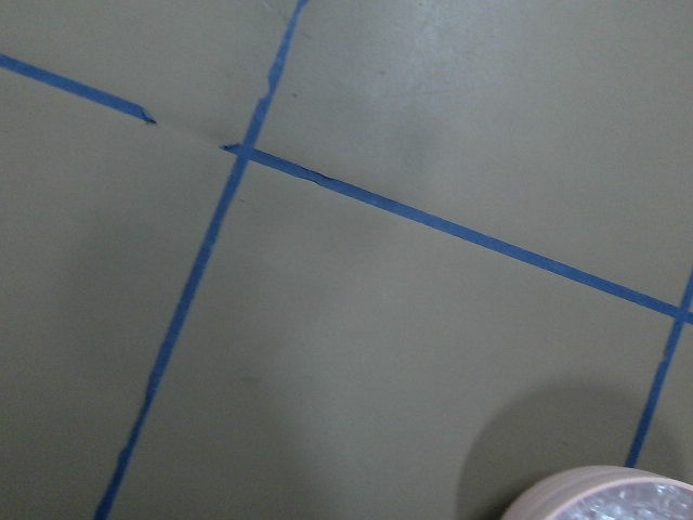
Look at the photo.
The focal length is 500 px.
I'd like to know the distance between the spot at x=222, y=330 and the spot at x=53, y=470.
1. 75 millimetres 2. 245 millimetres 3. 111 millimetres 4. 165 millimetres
4. 165 millimetres
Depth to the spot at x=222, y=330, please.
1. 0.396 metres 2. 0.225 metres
1. 0.396 metres
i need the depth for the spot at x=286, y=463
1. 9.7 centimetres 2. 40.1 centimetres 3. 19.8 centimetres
2. 40.1 centimetres
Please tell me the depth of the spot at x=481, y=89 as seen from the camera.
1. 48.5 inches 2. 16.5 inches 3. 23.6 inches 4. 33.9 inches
2. 16.5 inches
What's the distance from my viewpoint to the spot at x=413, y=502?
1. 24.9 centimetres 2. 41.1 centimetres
2. 41.1 centimetres
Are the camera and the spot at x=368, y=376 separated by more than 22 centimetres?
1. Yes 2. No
1. Yes
